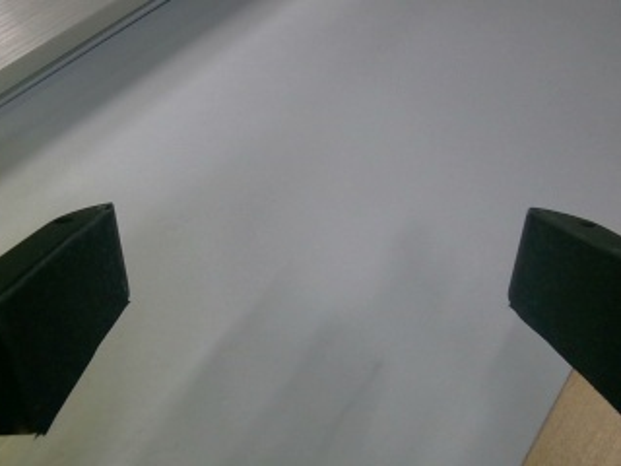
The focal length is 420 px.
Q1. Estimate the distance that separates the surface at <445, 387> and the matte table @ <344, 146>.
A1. about 3.9 in

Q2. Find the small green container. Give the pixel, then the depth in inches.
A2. not found

